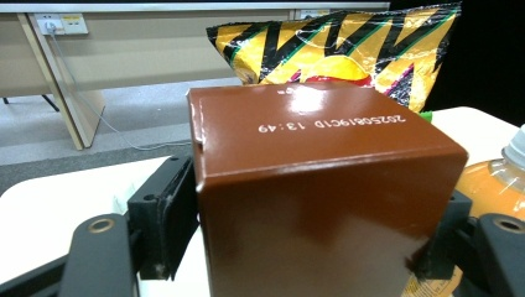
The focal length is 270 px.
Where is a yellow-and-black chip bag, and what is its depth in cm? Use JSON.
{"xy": [346, 47], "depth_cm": 19.2}
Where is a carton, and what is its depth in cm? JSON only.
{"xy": [322, 191], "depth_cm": 5.5}
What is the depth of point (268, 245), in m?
0.061
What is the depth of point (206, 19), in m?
1.330
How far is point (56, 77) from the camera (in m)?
1.232
